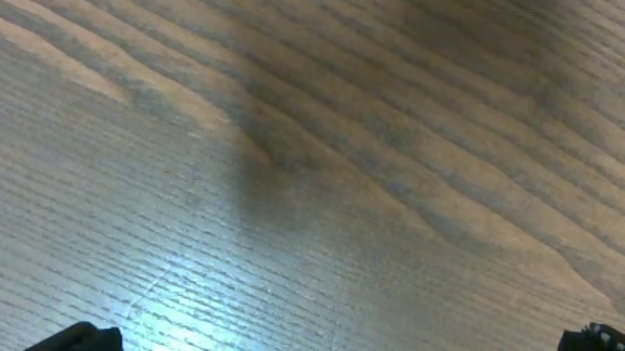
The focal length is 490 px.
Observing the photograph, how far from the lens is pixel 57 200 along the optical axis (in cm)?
19.6

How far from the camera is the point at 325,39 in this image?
0.198m

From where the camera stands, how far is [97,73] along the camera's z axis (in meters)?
0.196

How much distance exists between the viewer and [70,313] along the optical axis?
197mm

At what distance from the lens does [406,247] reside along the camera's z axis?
0.658 feet

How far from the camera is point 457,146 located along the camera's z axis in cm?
20.0

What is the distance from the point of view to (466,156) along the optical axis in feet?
0.658

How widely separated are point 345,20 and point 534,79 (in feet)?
0.277

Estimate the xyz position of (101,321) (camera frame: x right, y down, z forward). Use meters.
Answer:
(-0.084, 0.059, 0.197)

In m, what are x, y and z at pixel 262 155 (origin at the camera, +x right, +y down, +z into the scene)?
(-0.020, -0.008, 0.198)

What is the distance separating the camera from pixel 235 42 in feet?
0.647

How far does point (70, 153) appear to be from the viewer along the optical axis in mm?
196

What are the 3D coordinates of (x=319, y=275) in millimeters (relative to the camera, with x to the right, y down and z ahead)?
(3, 41, 200)

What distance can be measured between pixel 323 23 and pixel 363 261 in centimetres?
9.9

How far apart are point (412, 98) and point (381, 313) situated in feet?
0.297

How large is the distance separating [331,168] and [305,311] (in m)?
0.060

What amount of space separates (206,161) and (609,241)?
17.6 cm

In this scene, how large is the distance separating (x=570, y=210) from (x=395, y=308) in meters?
0.087
